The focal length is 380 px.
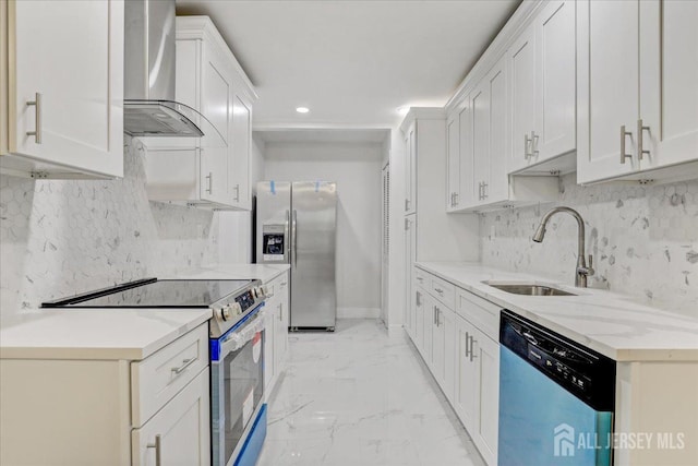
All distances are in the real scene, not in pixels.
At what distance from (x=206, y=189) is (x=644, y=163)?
2.11 meters

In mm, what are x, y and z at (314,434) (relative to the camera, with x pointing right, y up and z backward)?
(-204, -1199, -2287)

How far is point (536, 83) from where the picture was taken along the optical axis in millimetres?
2039

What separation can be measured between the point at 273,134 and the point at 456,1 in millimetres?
3152

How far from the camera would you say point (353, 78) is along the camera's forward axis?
325 cm

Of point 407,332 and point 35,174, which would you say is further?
point 407,332

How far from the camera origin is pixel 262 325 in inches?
84.3

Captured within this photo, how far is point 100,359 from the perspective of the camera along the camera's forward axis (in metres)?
0.95

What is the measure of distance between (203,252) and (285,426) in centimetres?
150

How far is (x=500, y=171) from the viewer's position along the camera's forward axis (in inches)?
98.4

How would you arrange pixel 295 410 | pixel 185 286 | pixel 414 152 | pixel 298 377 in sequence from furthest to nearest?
pixel 414 152 > pixel 298 377 > pixel 295 410 > pixel 185 286

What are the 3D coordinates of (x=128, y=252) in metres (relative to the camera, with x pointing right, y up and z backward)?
(-1.18, -0.10, -2.06)

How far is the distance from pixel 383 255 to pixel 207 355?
12.6 ft

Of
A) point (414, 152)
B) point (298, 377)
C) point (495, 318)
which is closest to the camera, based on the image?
point (495, 318)

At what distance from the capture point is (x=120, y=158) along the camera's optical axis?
1324mm

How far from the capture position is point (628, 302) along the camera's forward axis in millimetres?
1539

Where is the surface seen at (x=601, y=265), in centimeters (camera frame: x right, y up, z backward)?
(128, -17, -195)

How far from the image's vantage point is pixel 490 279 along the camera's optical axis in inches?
93.2

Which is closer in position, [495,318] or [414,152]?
[495,318]

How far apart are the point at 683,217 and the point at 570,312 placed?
24.1 inches

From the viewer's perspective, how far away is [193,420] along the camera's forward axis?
4.21 feet

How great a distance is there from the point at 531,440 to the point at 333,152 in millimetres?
4542

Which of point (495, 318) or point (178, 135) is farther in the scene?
point (178, 135)
